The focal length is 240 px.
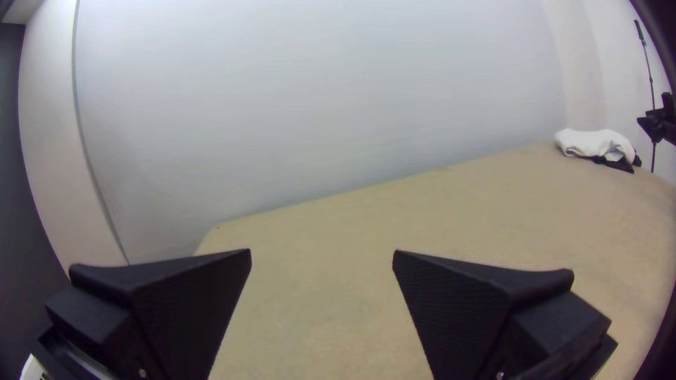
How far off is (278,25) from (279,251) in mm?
492

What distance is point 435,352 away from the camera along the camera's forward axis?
0.069 metres

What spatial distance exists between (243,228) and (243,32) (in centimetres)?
44.6

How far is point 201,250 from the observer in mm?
408

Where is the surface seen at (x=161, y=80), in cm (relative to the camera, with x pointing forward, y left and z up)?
(46.1, 39.7, 28.5)

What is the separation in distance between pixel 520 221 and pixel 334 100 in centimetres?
45.8

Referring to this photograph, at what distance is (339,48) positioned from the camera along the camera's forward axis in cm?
49.7

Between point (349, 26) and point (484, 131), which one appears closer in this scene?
point (349, 26)

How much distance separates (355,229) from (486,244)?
0.633ft

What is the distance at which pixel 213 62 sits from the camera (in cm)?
47.1

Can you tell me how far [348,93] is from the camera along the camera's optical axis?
1.761 ft

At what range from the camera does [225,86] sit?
49.7cm

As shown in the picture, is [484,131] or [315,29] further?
[484,131]

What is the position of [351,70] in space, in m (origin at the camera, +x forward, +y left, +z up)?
(0.518, -0.073, 0.295)

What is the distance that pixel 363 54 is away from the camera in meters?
0.508

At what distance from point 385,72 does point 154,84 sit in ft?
1.909

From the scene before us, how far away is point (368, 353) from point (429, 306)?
0.440 ft

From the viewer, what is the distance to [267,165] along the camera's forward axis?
1.874 ft

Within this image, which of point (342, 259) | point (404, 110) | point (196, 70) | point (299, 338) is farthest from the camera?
point (404, 110)

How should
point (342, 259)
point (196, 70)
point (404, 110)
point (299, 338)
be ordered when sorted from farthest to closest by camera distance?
point (404, 110) → point (196, 70) → point (342, 259) → point (299, 338)

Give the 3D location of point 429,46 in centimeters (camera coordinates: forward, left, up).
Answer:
(51.2, -29.0, 39.7)

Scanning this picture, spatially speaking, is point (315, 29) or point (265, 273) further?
point (315, 29)

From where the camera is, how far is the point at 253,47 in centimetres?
47.3
